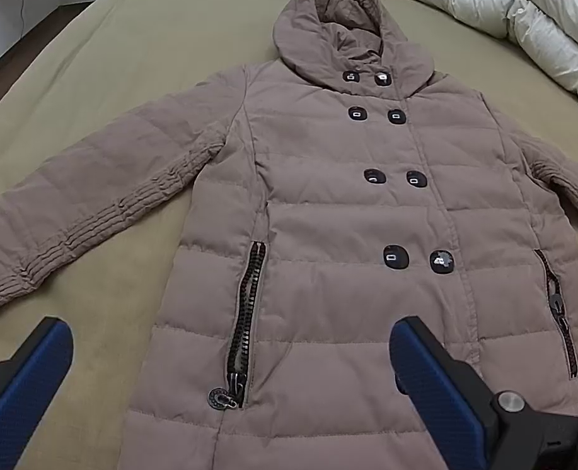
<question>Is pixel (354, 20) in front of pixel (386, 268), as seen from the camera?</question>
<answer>no</answer>
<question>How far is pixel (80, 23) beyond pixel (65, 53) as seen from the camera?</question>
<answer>96 mm</answer>
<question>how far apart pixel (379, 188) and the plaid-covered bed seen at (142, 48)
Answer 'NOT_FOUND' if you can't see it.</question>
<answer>NOT_FOUND</answer>
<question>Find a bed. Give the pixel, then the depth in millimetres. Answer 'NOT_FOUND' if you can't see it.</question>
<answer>(128, 35), 643 mm</answer>
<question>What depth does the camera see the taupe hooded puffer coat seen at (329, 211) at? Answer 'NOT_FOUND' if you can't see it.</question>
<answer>369 mm</answer>
